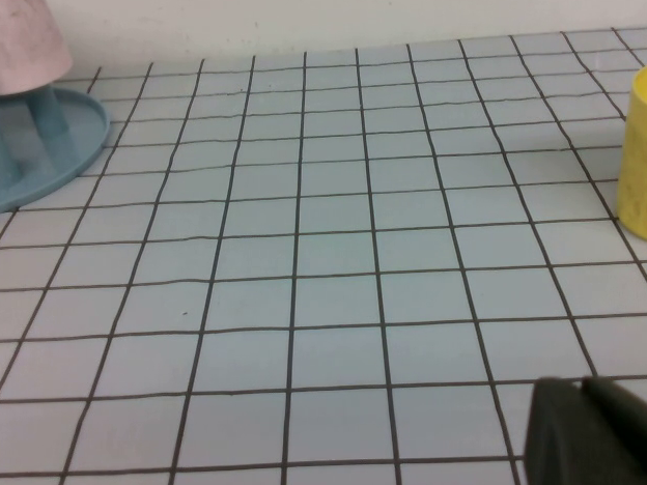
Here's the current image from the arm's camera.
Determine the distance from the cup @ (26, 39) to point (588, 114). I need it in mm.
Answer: 418
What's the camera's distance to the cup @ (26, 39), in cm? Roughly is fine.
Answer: 44
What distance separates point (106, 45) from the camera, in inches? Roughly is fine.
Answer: 24
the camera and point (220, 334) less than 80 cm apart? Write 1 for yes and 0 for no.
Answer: 1
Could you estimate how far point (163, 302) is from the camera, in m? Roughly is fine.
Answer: 0.37
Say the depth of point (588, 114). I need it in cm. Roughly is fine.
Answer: 50
